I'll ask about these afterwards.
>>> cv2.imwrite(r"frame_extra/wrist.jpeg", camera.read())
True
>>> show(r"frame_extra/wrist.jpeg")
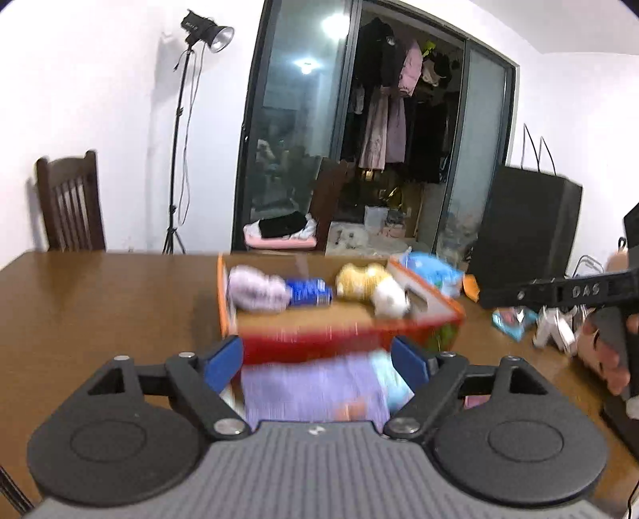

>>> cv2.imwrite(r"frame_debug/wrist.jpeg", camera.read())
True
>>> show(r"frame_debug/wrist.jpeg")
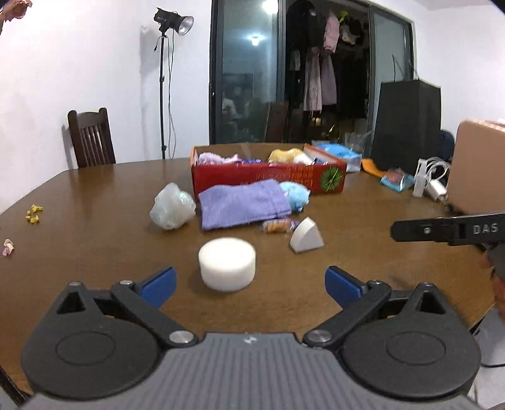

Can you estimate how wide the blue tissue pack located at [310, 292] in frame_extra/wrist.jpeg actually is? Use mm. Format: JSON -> {"value_mm": 67}
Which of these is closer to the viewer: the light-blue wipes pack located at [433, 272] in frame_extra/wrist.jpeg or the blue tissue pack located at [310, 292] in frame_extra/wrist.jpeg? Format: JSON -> {"value": "blue tissue pack"}
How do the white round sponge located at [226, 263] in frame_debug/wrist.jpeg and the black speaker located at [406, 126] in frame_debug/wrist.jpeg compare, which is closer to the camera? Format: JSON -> {"value": "white round sponge"}
